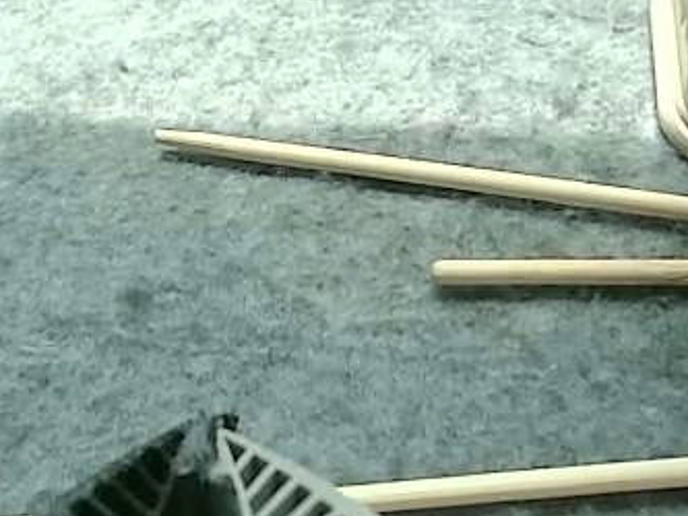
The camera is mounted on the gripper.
Can you estimate how far the chopstick at (410, 492) is from the point at (377, 211) in centimetres? Use a full sentence. Answer: From the point at (377, 211) to the chopstick at (410, 492) it is 7.4 centimetres.
If you stretched a string from the point at (434, 508) straight to the point at (498, 240), how long would it be in centimetres? Use a full sentence. Answer: The point at (434, 508) and the point at (498, 240) are 6.8 centimetres apart.
How much distance lies between the point at (583, 374) and the point at (529, 271), point to point in centimetres? Use a full sentence. Answer: The actual distance between the point at (583, 374) and the point at (529, 271) is close to 2.5 centimetres.
Is the distance from the camera to the point at (529, 271) smaller than the distance from the camera to the chopstick at (410, 492)? (Y/N) Answer: N
Is the point at (498, 240) at less than 15 centimetres from the camera? (Y/N) Answer: N
What's the z-distance of the point at (377, 211) from the camera in centimetres? Use a full sentence. Answer: Seen from the camera, the point at (377, 211) lies at a depth of 22.9 centimetres.
Estimate depth: the point at (434, 508). I need it in centimetres. Use a full sentence. Answer: The range from the camera to the point at (434, 508) is 18.4 centimetres.
Now find how far the point at (519, 133) is from the point at (137, 325). I need it in centimetres. Use a full sentence. Answer: The real-world distance between the point at (137, 325) and the point at (519, 133) is approximately 10.6 centimetres.
